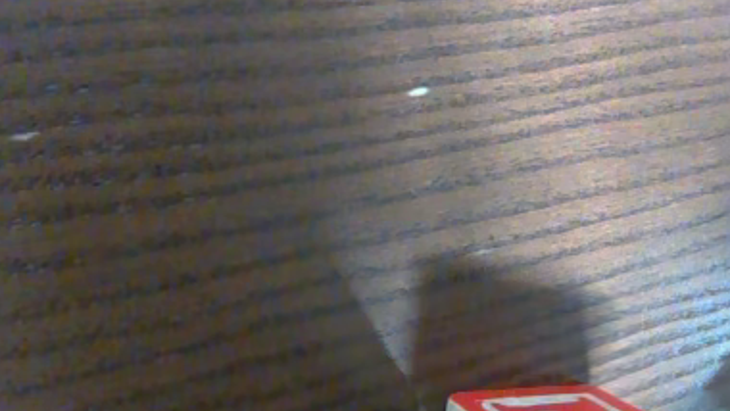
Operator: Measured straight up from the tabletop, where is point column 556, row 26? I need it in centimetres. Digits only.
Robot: 0.0
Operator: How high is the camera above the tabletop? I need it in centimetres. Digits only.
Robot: 8.5
